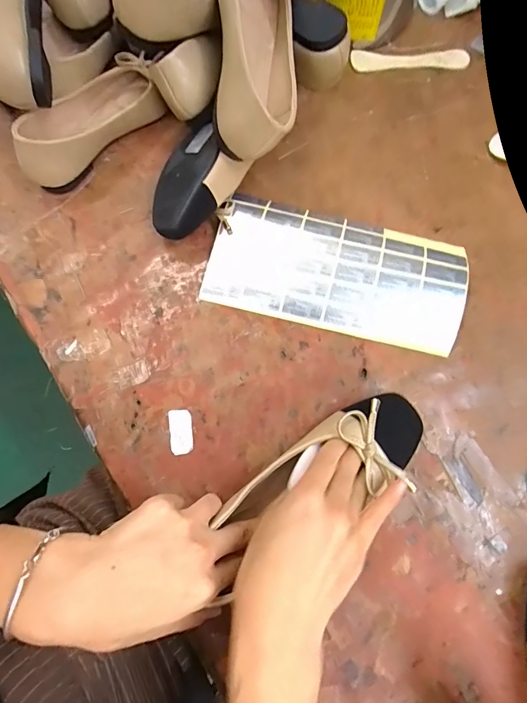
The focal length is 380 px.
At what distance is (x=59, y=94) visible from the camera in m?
0.405

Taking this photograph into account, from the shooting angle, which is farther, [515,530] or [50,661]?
[515,530]

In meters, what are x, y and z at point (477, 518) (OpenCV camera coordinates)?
(0.185, 0.144, 0.327)

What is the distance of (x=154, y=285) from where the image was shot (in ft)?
1.295

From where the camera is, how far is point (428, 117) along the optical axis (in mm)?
447

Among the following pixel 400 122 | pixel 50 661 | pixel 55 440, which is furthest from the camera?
pixel 55 440

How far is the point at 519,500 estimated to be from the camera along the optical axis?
0.328 meters

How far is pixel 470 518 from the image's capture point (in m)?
0.327

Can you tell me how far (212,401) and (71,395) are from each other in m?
0.134

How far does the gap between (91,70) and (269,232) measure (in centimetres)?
28.1

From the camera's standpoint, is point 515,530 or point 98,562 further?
point 515,530

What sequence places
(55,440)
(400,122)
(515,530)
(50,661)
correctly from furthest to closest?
(55,440) → (400,122) → (515,530) → (50,661)

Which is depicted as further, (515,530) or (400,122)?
(400,122)

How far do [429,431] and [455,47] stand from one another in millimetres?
480

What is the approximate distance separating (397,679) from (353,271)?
1.129ft

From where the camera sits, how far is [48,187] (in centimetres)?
42.0

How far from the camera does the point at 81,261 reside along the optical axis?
400mm

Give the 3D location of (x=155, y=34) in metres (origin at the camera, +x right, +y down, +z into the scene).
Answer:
(-0.104, -0.305, 0.364)

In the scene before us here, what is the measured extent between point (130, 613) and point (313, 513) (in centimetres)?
12.4

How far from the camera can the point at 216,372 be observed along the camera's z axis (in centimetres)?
36.5

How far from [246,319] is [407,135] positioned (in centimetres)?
29.4

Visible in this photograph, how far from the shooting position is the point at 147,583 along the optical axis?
23.1 centimetres

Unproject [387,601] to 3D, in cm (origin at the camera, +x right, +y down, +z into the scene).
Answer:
(10.2, 20.5, 31.0)
